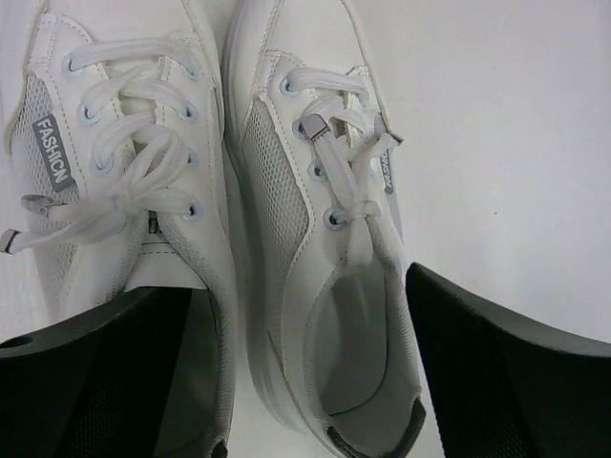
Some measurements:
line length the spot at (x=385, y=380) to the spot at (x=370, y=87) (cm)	13.8
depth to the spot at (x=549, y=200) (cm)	29.0
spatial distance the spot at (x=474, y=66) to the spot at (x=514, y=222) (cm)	11.7
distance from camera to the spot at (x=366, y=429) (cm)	15.5
